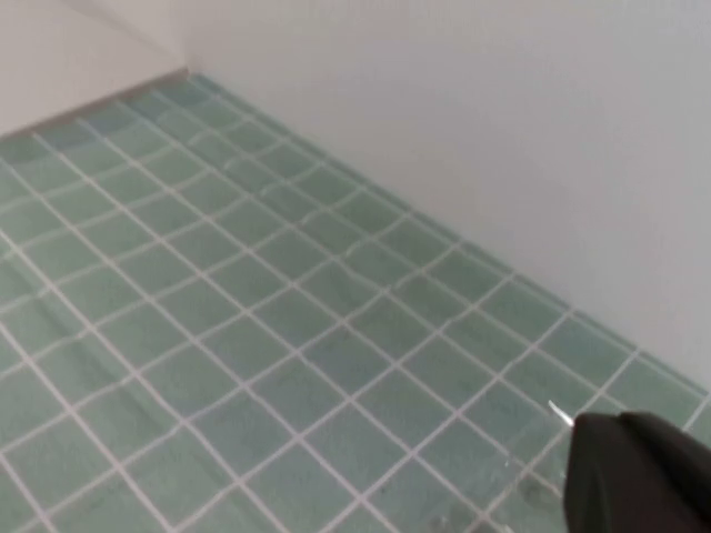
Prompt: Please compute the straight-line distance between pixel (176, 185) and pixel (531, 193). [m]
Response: approximately 0.270 metres

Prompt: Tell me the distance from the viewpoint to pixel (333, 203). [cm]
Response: approximately 52.5 centimetres

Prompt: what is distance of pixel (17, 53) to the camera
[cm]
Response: approximately 67.3 centimetres

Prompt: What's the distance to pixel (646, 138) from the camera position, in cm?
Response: approximately 36.0 centimetres

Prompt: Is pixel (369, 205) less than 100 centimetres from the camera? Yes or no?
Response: yes

